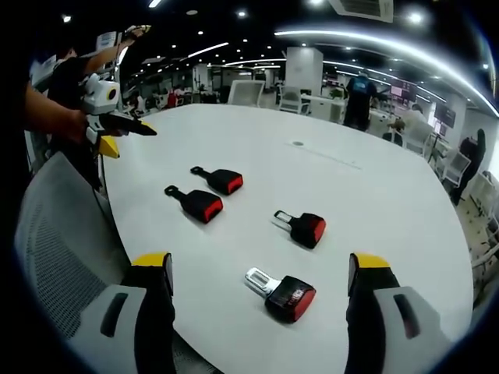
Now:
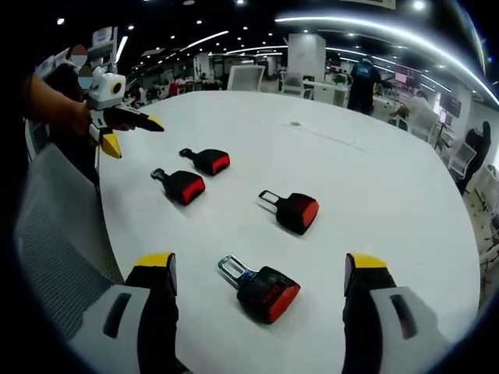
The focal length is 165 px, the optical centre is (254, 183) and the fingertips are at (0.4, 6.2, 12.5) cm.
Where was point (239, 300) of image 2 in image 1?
[265, 305]
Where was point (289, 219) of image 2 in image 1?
[302, 236]
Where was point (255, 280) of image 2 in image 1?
[279, 287]
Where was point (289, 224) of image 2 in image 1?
[302, 240]
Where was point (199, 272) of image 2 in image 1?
[225, 284]
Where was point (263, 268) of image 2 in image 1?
[285, 277]
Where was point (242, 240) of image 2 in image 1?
[263, 255]
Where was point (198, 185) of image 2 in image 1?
[217, 204]
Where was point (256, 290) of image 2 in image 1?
[280, 295]
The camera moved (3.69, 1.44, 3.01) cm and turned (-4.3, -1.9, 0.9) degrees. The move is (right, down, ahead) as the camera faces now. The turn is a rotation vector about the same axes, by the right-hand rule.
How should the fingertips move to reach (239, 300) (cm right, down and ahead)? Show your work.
Same point in image 1: (265, 305)
Lens distortion: too large to triangulate
Depth by eye: about 13.5 cm
Right of the camera: about -1.5 cm
Down from the camera: about 11.8 cm
From the fingertips = (right, down, depth) - fingertips = (-1.5, 11.8, 13.5) - (0.4, 6.2, 12.5) = (-1.9, 5.6, 1.0) cm
Between the fingers? no
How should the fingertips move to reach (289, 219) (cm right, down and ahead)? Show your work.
Same point in image 1: (302, 236)
Lens distortion: too large to triangulate
Depth by eye: about 20.8 cm
Right of the camera: about 4.6 cm
Down from the camera: about 4.7 cm
From the fingertips = (right, down, depth) - fingertips = (4.6, 4.7, 20.8) - (0.4, 6.2, 12.5) = (4.2, -1.5, 8.3) cm
Between the fingers? no
